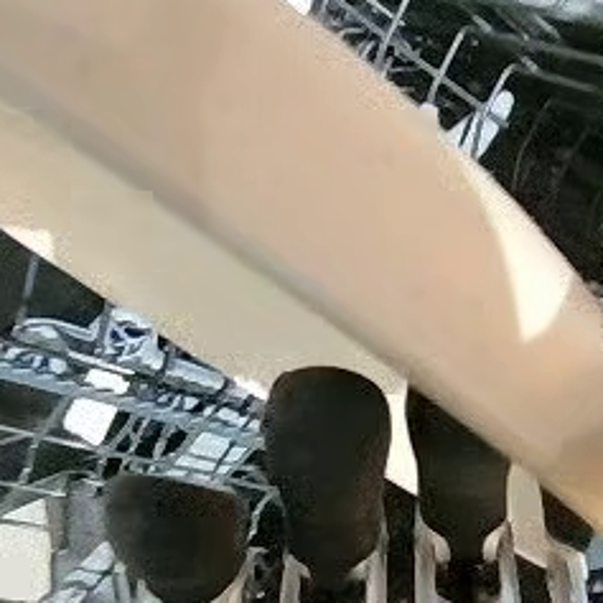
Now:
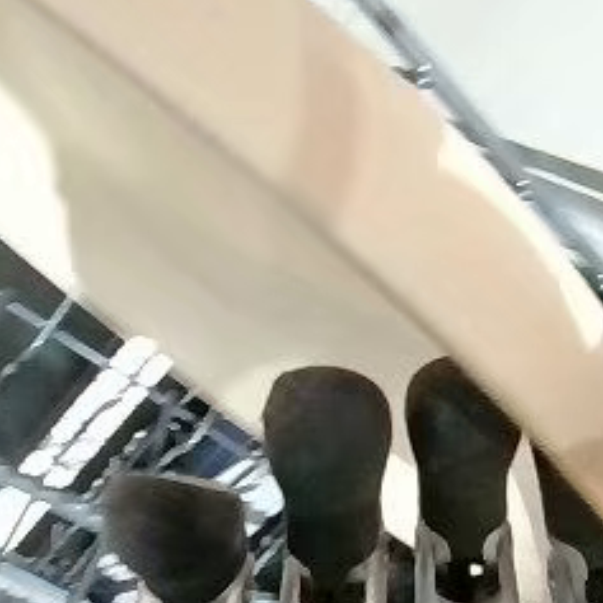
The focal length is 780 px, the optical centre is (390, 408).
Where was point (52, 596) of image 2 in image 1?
[213, 379]
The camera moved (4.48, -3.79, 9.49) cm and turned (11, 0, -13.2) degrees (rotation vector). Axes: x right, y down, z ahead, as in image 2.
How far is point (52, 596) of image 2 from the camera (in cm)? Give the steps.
In image 1: (213, 379)
Lens distortion: small
Without the rotation = (213, 379) rotated by (-11, 0, 13.2) degrees = (206, 488)
Shift in x = 206 - 52 = 154 px
Pixels from centre = 206 - 390 = -184 px
Depth = (focal length * move right - pixels from centre * move ahead) / shift = (780 * 4.48 - (-184) * 9.49) / 154 = (3494.4 - (-1746.16)) / 154 = 5240.56 / 154 = 34.0 cm
